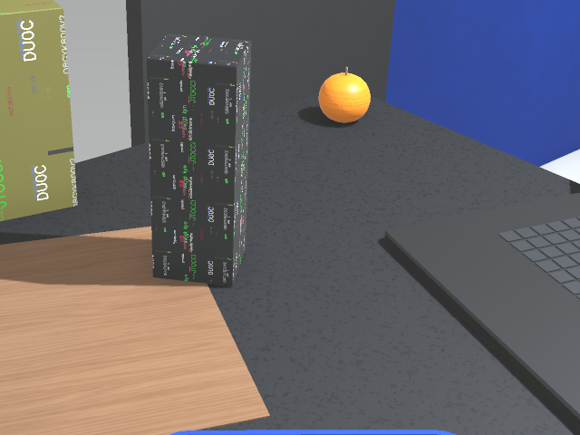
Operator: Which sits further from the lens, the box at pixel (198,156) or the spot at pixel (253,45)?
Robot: The spot at pixel (253,45) is further.
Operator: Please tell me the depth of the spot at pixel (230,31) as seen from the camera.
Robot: Roughly 209.8 cm from the viewpoint.
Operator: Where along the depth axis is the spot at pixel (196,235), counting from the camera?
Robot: About 77.7 cm from the camera.
